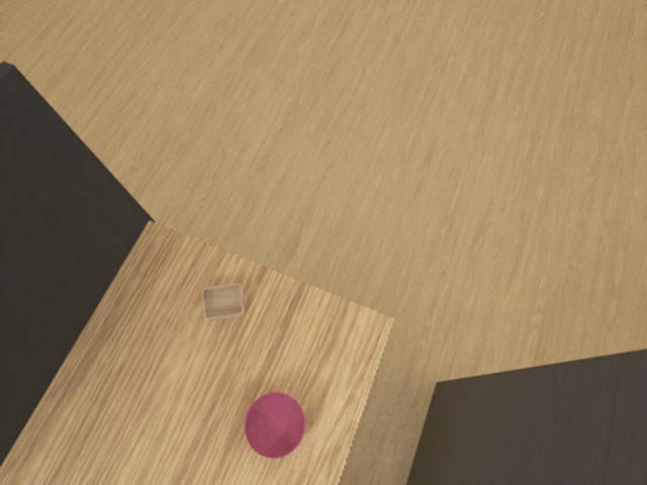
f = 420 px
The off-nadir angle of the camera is 21 deg.
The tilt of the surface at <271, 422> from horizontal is 0 deg.
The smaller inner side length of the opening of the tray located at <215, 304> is 73 mm.
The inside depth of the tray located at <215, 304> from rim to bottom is 15 mm.
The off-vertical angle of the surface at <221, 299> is 90 deg.
